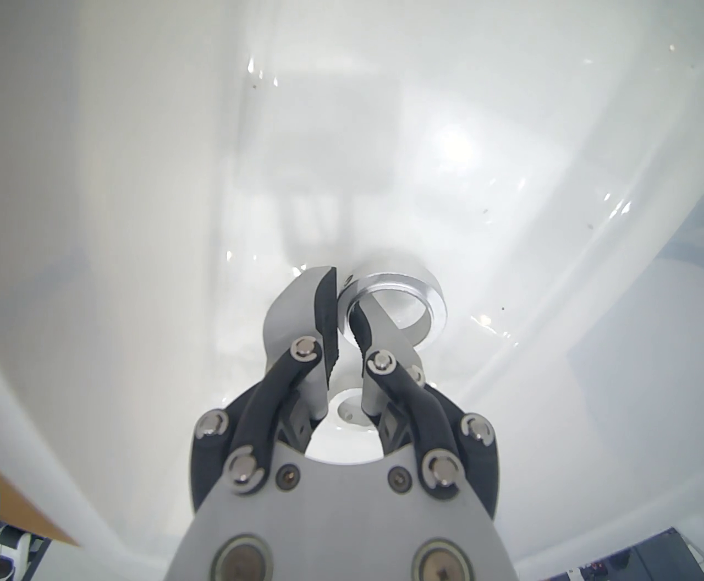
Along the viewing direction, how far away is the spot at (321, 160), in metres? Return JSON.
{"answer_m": 0.105}

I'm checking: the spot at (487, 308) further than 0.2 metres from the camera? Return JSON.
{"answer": false}

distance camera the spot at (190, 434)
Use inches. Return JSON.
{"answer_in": 8.4}

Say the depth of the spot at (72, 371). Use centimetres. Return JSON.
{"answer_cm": 16.8}

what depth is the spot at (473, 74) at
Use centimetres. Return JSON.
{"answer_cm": 8.9}

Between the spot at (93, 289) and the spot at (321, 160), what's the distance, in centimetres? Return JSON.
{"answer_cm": 14.2}

